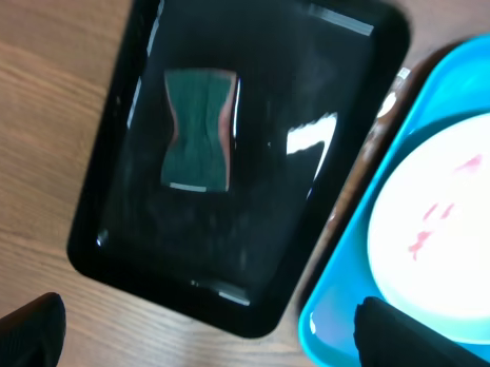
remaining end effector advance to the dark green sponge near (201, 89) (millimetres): 189
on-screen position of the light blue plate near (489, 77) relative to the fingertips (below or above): above
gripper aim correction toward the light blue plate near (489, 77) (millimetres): right: 210, up: 37
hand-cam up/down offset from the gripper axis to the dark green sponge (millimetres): up: 28
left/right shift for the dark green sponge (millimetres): left: 6
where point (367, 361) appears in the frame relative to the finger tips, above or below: below
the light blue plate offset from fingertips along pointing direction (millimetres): 197
